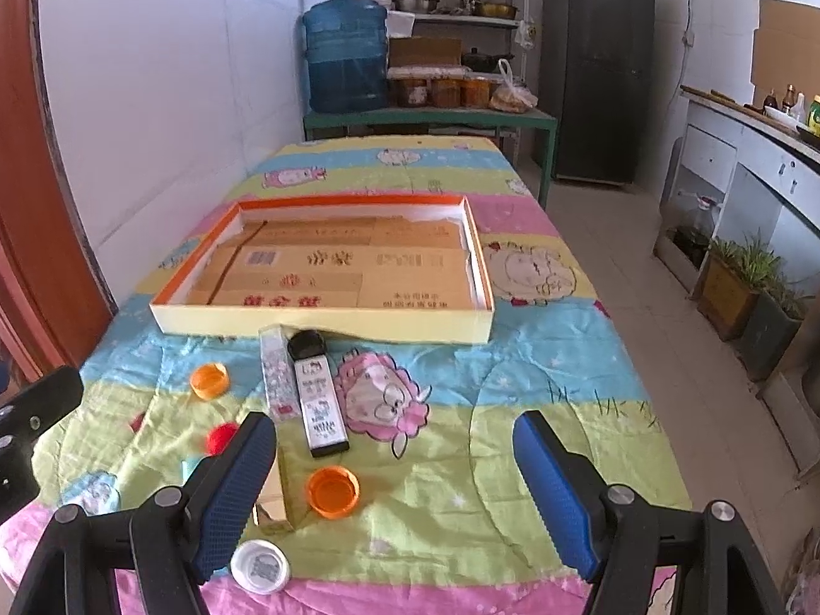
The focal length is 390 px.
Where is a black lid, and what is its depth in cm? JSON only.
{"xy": [308, 344], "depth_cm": 29.7}
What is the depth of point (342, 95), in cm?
109.2
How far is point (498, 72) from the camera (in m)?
1.948
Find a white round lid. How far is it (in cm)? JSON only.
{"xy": [259, 566], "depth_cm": 16.9}
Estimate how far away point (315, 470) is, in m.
0.224
